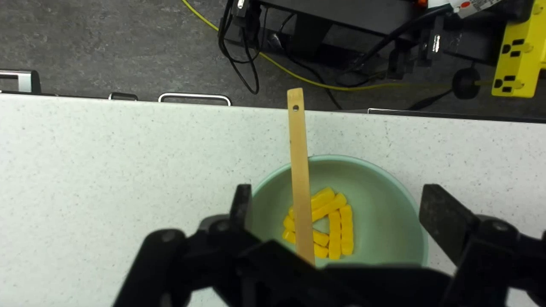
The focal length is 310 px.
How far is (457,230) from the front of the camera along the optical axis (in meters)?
0.122

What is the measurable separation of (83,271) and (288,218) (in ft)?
0.826

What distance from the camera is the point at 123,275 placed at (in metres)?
0.369

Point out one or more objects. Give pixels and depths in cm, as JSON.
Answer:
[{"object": "handle", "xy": [299, 179], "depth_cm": 25.1}]

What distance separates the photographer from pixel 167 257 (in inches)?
3.72

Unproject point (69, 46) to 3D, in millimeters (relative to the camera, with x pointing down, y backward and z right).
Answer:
(-403, -1172, -766)

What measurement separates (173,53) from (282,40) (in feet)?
1.353

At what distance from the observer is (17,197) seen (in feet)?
1.171

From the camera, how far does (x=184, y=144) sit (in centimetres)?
34.5

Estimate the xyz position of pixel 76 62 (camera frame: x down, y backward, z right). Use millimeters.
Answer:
(-348, -1184, -748)

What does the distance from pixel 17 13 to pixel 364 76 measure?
4.252ft

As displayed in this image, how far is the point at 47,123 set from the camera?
0.345 m

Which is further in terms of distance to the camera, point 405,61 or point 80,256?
point 405,61

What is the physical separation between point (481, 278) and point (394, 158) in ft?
0.904

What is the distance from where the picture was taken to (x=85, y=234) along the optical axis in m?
0.362

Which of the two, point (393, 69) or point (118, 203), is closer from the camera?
point (118, 203)

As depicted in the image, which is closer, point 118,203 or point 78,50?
point 118,203

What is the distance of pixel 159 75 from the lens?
118.6 cm
